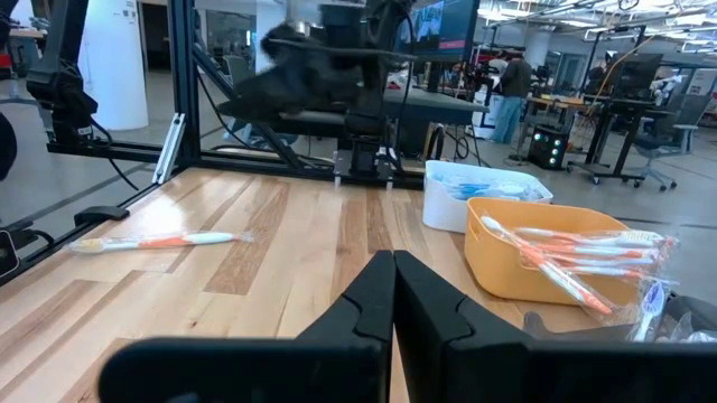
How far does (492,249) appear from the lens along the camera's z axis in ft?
1.35

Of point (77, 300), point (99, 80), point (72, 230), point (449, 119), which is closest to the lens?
point (77, 300)

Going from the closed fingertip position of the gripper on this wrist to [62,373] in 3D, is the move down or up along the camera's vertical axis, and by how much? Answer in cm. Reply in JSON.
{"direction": "down", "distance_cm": 10.9}

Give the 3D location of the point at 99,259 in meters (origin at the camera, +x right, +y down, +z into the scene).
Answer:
(-0.298, 0.064, 0.410)

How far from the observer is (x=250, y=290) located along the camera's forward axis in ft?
1.28

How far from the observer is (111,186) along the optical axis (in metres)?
2.75

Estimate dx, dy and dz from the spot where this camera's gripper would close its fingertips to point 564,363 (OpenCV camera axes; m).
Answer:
(0.009, -0.003, -0.074)

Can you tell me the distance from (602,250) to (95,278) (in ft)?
1.80

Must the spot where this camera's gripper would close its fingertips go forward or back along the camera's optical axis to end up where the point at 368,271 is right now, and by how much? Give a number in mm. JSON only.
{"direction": "back", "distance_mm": 20}

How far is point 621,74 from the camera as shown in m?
3.63

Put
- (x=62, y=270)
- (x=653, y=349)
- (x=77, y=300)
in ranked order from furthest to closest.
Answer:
1. (x=62, y=270)
2. (x=77, y=300)
3. (x=653, y=349)

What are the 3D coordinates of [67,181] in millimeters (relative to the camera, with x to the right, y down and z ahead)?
(-2204, -162, 2707)

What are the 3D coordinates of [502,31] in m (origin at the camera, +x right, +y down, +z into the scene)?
(1.683, -2.029, 4.258)

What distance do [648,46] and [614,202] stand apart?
1.75m

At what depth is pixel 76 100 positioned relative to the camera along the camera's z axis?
0.71 m

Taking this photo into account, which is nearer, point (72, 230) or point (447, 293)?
point (447, 293)

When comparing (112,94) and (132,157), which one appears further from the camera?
(112,94)

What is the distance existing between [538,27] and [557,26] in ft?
0.65

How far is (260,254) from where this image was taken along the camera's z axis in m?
0.46

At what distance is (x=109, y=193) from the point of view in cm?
264.4

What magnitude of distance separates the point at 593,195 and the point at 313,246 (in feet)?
13.30

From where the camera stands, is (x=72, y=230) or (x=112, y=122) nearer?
(x=72, y=230)

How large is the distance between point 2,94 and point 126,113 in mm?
1110

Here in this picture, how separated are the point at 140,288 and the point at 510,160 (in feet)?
13.86

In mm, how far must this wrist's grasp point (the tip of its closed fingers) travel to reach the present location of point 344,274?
338

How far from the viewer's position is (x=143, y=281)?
0.38 meters

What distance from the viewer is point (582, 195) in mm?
3660
